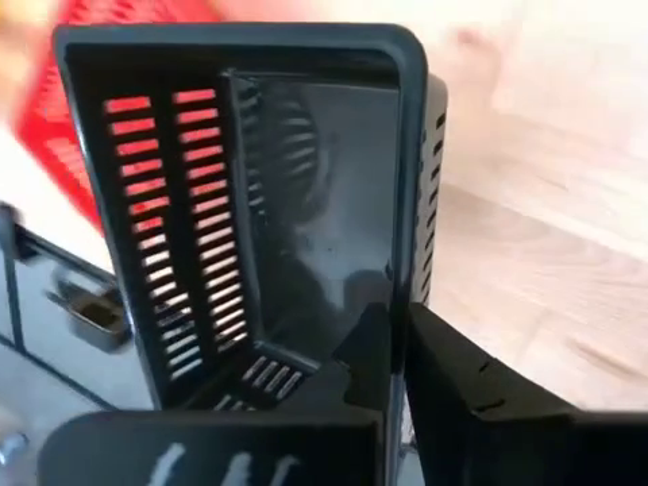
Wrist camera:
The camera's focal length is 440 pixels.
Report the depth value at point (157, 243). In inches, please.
Around 6.4 inches.
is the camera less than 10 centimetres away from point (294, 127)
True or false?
False
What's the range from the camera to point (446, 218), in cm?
That's 25.8 centimetres.
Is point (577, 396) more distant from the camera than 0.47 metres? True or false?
False
